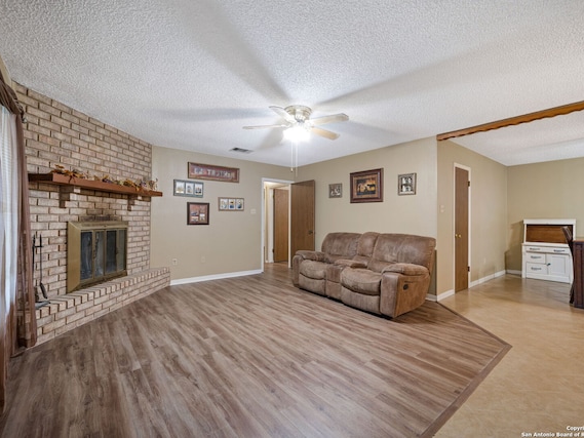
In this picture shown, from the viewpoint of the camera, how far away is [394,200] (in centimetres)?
447

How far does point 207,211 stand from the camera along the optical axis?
5.09 m

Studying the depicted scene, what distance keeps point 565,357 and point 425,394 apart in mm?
1572

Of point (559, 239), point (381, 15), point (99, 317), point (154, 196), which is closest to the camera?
point (381, 15)

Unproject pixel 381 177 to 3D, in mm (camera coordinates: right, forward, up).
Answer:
(1583, 4642, 737)

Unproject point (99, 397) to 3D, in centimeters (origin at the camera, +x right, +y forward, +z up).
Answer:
(-131, 167, -121)

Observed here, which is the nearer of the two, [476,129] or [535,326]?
[535,326]

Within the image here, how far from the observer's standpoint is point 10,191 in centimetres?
183

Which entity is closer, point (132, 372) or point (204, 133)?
point (132, 372)

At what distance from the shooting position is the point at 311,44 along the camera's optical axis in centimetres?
189

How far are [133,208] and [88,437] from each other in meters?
3.34

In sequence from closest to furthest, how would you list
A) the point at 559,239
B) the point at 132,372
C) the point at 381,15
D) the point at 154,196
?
the point at 381,15, the point at 132,372, the point at 154,196, the point at 559,239

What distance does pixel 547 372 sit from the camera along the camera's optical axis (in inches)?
83.5

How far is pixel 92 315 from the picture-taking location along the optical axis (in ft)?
9.63

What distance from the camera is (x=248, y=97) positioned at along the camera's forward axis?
2706mm

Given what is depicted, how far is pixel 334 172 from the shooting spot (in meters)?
5.54

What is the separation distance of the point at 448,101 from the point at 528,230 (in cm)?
468

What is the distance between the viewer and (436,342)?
8.54ft

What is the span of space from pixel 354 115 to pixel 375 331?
8.33ft

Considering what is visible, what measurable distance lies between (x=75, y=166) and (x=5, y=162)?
139cm

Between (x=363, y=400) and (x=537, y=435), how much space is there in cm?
94

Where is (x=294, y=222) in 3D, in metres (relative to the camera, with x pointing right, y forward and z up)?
(0.03, 6.44, -0.07)

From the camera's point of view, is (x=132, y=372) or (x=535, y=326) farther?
(x=535, y=326)
